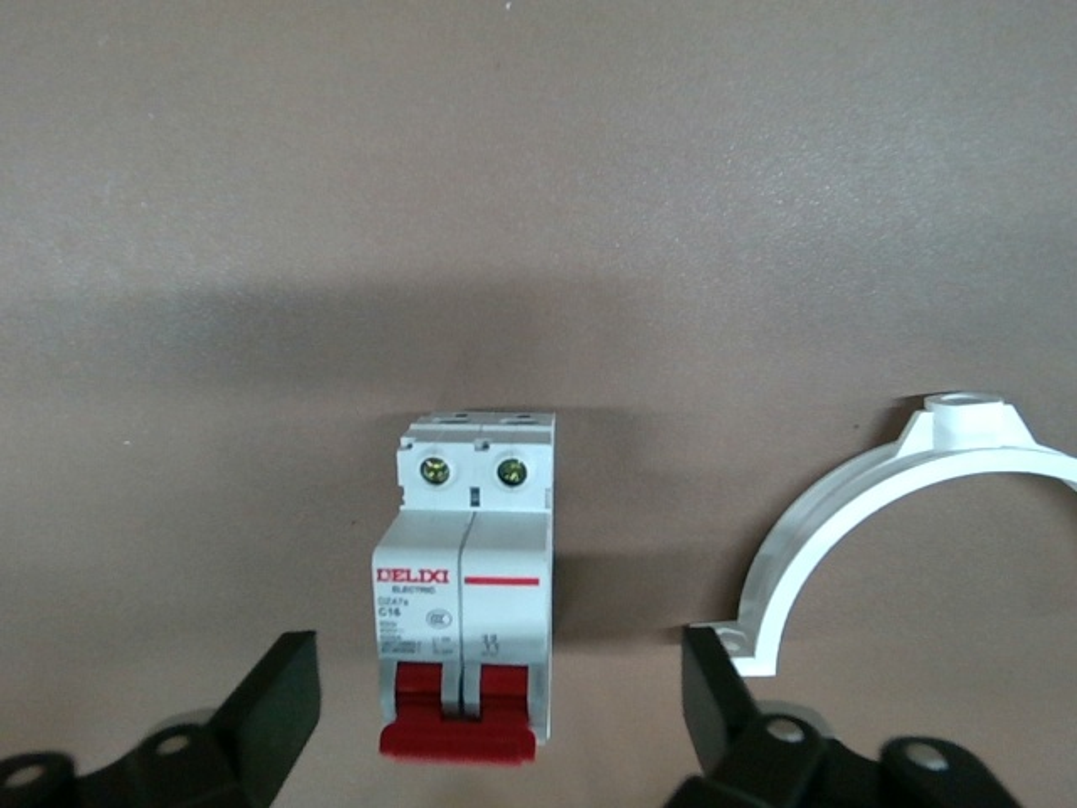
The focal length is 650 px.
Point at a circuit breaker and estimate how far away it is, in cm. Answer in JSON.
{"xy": [465, 554], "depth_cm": 13.1}
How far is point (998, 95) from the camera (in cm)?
16.5
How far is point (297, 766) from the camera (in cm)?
21.6
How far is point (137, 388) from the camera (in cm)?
19.1
